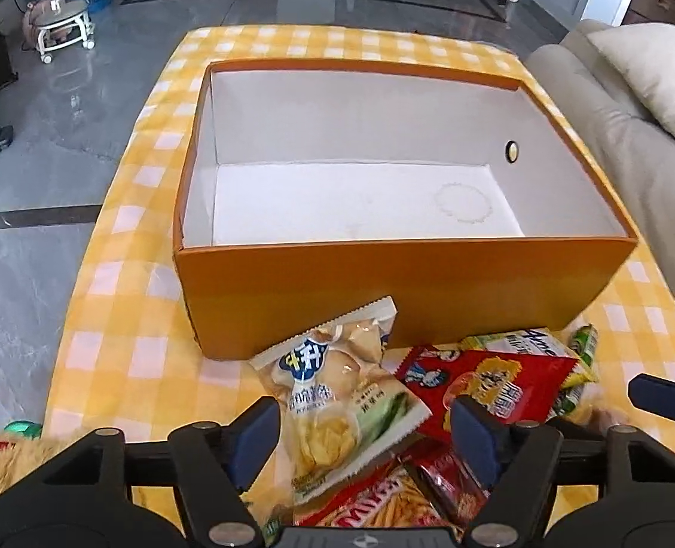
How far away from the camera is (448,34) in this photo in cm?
180.6

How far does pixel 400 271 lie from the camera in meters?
0.240

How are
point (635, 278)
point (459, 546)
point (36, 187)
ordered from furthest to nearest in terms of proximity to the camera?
point (36, 187), point (635, 278), point (459, 546)

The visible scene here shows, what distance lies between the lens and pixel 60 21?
1.321 m

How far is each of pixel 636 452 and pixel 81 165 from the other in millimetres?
1228

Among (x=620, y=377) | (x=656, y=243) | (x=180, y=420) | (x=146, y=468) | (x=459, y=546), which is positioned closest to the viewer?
(x=459, y=546)

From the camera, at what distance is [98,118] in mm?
1139

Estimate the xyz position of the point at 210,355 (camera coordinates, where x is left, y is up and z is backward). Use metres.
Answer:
(0.086, -0.054, -0.288)

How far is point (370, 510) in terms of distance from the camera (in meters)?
0.213

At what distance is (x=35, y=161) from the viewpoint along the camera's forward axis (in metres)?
1.008

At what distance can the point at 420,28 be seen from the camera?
5.915ft

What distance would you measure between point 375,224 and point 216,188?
149mm

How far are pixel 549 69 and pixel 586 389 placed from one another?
0.805 meters

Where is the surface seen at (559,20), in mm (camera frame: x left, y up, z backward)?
(-1229, 1477, -2016)

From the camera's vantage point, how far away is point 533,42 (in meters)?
1.961

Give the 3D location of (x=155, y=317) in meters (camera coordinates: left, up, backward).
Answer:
(0.135, -0.031, -0.309)

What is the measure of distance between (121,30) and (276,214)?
181.5cm

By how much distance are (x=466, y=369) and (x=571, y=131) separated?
0.465 metres

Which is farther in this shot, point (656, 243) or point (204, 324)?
point (656, 243)

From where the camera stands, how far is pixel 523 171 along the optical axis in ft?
1.293

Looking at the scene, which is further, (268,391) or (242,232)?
(242,232)

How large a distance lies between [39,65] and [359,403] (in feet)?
6.329

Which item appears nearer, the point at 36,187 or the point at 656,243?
the point at 656,243
